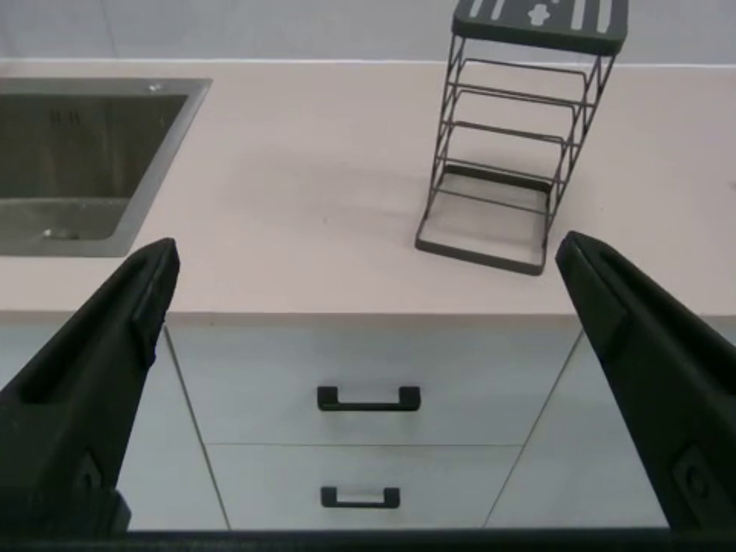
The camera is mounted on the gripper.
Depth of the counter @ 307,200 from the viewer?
It's roughly 51.6 cm from the lens.
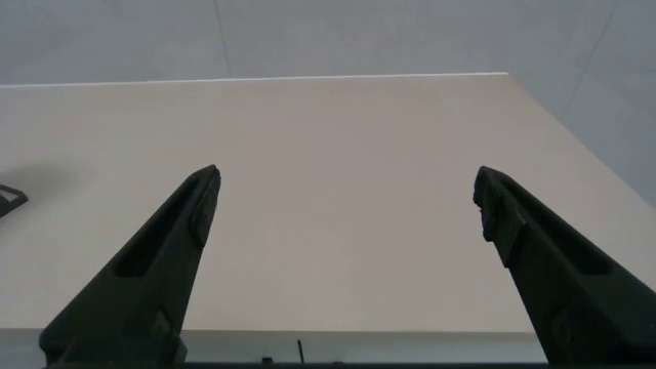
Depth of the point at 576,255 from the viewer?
It's roughly 8.1 cm from the lens.
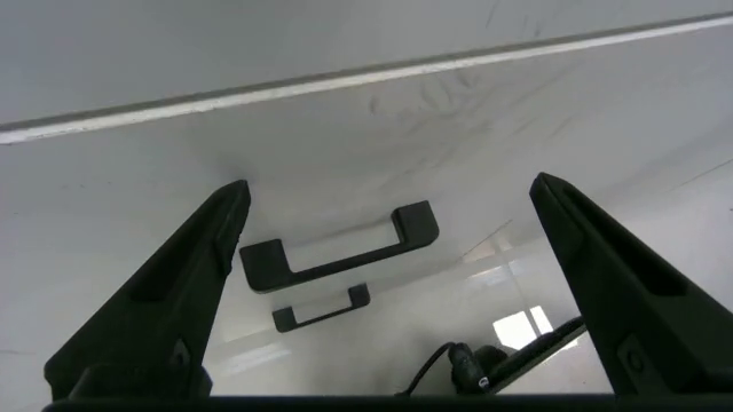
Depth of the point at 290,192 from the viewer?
It's roughly 14.2 cm from the lens.
